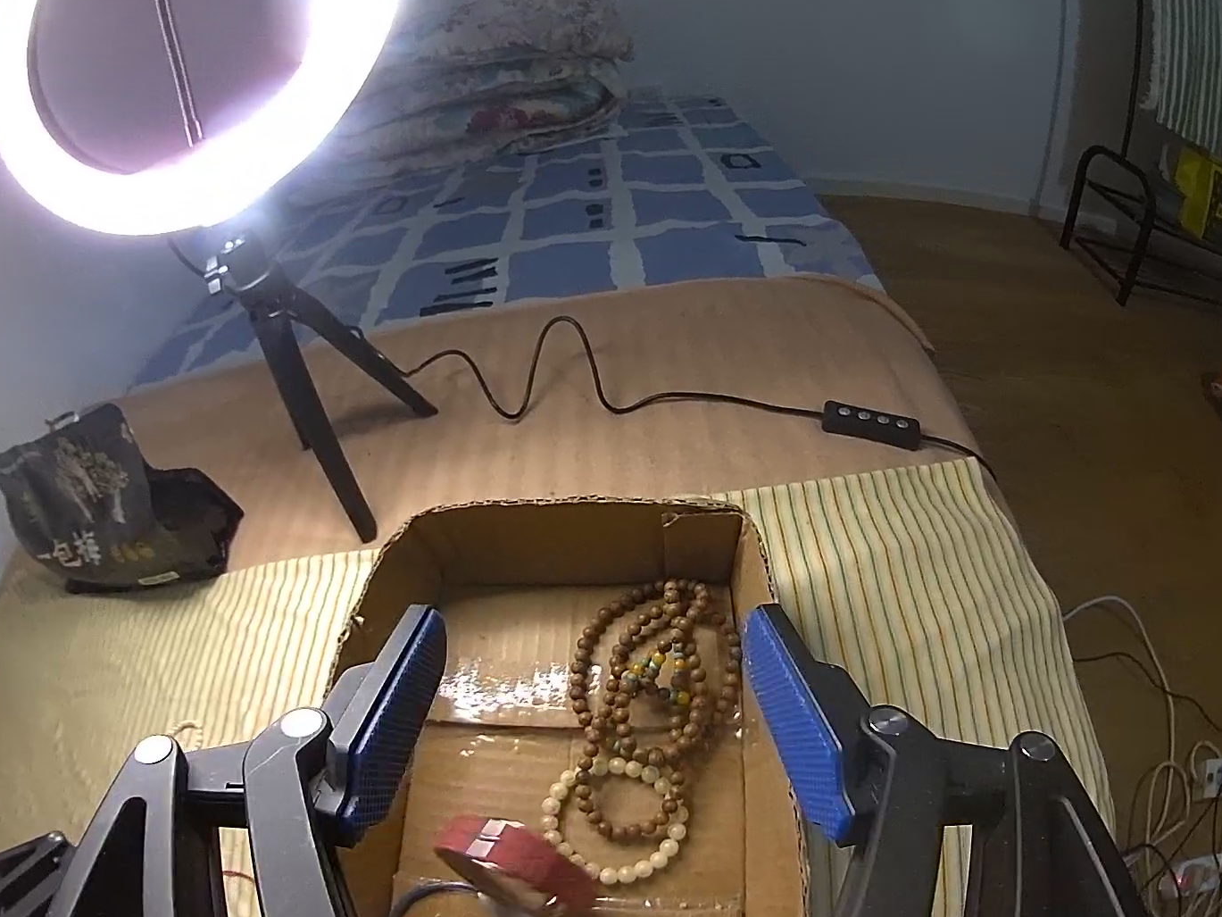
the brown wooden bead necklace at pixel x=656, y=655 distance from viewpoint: 22 cm
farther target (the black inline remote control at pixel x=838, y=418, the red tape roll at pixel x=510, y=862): The black inline remote control
